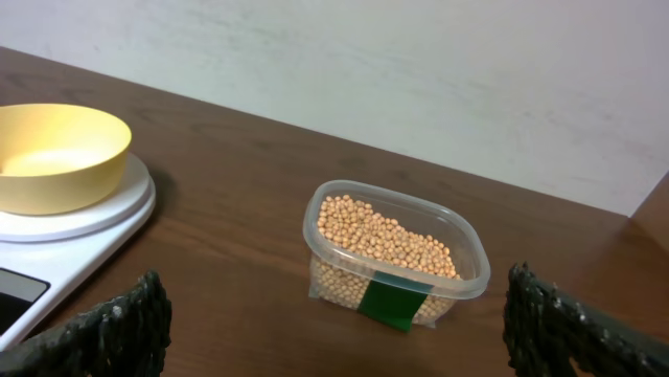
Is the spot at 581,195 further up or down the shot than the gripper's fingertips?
up
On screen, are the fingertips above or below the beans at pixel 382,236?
below
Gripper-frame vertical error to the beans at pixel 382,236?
down: 10.2 cm
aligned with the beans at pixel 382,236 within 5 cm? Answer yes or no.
no
